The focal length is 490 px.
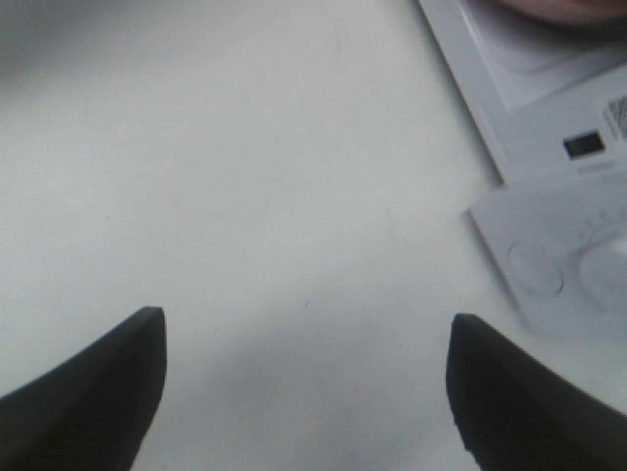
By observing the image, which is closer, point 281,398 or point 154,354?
point 154,354

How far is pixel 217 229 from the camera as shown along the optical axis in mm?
264

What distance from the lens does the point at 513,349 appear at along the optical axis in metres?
0.100

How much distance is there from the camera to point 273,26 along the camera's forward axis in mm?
291

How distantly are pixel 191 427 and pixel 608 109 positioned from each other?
24.1 cm

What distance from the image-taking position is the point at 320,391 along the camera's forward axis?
271 millimetres

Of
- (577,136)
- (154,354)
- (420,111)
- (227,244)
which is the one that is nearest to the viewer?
(154,354)

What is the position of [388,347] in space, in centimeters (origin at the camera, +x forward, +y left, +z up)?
(28.9, -4.4, -7.6)

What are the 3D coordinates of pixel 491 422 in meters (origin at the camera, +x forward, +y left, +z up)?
(0.100, -0.036, -0.041)

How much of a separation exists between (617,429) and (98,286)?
0.741 feet

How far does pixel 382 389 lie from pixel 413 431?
3.1 centimetres

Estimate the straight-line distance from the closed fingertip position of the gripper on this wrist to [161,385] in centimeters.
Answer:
3.7

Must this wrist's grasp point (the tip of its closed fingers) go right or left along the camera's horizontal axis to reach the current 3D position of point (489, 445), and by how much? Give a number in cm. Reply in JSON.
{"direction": "right", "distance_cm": 3.6}

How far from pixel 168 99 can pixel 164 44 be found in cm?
3.2

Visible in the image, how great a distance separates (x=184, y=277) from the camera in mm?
255

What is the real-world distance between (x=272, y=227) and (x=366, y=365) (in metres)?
0.096

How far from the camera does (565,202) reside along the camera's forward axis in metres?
0.246

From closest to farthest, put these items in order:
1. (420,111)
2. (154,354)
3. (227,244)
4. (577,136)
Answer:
(154,354), (577,136), (227,244), (420,111)

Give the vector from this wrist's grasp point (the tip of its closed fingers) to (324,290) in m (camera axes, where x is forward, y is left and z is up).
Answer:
(0.159, -0.006, -0.010)

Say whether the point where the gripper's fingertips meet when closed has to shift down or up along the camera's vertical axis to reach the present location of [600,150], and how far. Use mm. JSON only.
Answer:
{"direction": "up", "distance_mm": 61}

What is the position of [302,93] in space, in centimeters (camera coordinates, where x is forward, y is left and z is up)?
(29.1, 0.7, 7.4)

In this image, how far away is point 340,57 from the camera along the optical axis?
30.3 cm

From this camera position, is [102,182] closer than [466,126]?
Yes

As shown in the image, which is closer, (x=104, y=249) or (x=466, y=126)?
(x=104, y=249)

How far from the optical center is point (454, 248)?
31.5 cm

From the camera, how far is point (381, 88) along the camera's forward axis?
310 millimetres

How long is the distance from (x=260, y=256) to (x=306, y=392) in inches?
3.08
